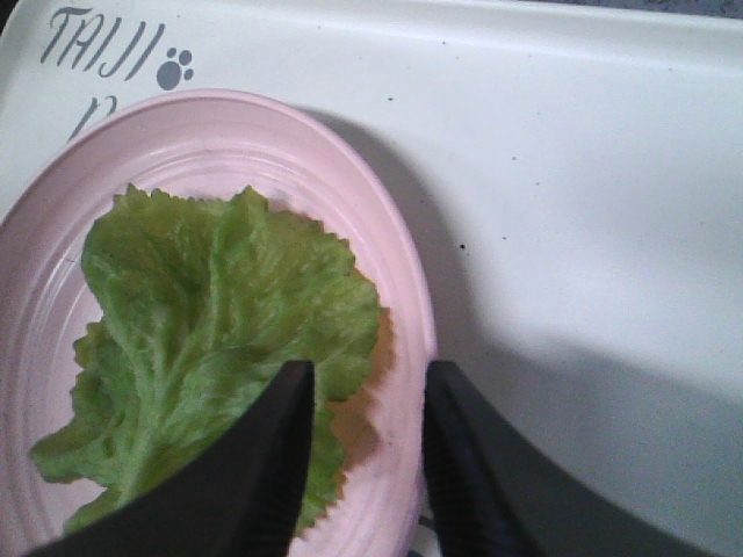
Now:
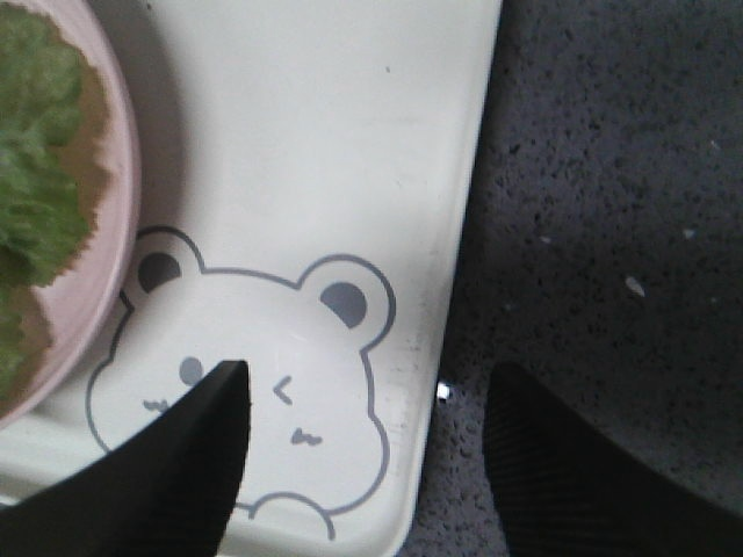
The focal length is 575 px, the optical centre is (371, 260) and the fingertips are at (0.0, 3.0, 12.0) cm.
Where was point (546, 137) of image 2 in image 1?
out of view
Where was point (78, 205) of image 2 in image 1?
[335, 470]
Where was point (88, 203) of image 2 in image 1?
[343, 465]
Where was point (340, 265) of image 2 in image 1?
out of view
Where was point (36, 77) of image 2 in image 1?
[326, 305]
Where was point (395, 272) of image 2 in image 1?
out of view
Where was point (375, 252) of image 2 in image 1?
out of view
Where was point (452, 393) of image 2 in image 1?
out of view
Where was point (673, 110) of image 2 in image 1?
out of view
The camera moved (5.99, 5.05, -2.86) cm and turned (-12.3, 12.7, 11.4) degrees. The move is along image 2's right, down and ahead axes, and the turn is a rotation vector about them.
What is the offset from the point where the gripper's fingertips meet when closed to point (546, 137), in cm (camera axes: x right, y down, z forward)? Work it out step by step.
In image 1: out of view, so can't triangulate
Depth by eye ~ 18.1 cm
Right of the camera = (x - centre x) * depth / focal length = (546 - 371) * 18.1 / 575 = 5.5 cm
Down from the camera = (y - centre y) * depth / focal length = (137 - 260) * 18.1 / 575 = -3.9 cm
Offset = (right, down, depth) - fingertips = (5.5, -3.9, 18.1) - (0.0, 3.0, 12.0) = (5.5, -6.9, 6.1) cm
If I closed now, would that point be between the fingertips? no
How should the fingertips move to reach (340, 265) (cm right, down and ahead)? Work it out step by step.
In image 1: out of view, so can't triangulate
Depth by eye ~ 19.8 cm
Right of the camera = (x - centre x) * depth / focal length = (340 - 371) * 19.8 / 575 = -1.1 cm
Down from the camera = (y - centre y) * depth / focal length = (265 - 260) * 19.8 / 575 = 0.2 cm
Offset = (right, down, depth) - fingertips = (-1.1, 0.2, 19.8) - (0.0, 3.0, 12.0) = (-1.1, -2.8, 7.8) cm
If I closed now, would that point be between the fingertips? no
